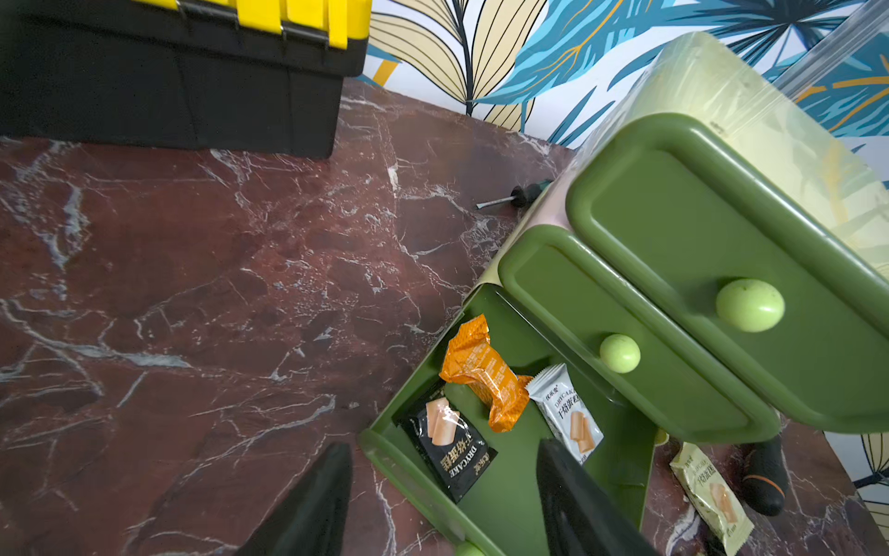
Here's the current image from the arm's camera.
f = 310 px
Seen from the wrist camera, the small pale-green round plastic knob located at column 748, row 300 is offset from the fingertips by 5.7 inches right.
As shown by the wrist cam, the gripper reaches the small pale-green round plastic knob located at column 748, row 300 in aim by moving up.
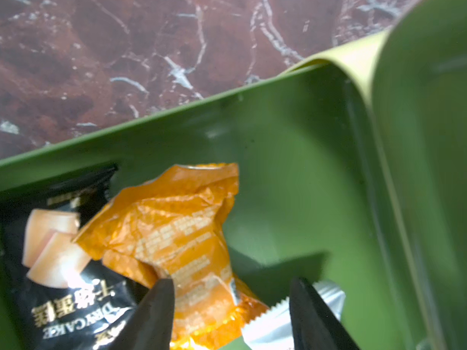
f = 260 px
Seen from the wrist camera, the orange cookie packet located at column 153, row 235 is offset from the fingertips by 1.2 inches left.
As shown by the wrist cam, the gripper reaches the black packet located at column 70, row 321 in aim by moving down.
